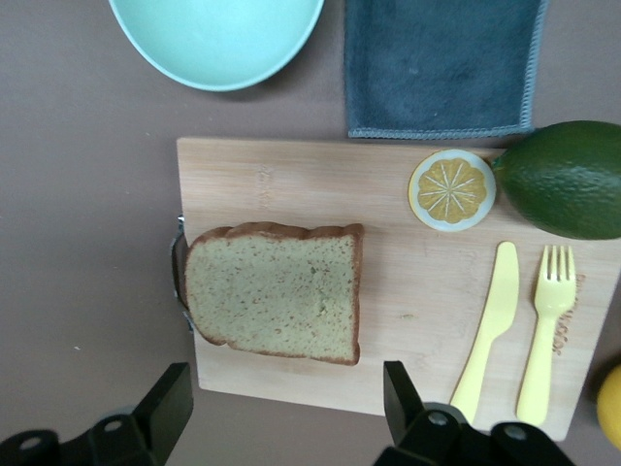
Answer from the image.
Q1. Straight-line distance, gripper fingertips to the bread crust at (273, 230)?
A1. roughly 13.7 centimetres

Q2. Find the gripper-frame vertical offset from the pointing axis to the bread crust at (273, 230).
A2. up: 4.8 centimetres

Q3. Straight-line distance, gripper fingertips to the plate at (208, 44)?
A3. roughly 21.8 centimetres

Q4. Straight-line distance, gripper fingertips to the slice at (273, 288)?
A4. roughly 13.4 centimetres

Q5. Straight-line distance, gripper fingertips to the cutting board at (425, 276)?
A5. roughly 16.0 centimetres

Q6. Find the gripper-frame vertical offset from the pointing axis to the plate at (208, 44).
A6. up: 17.7 centimetres

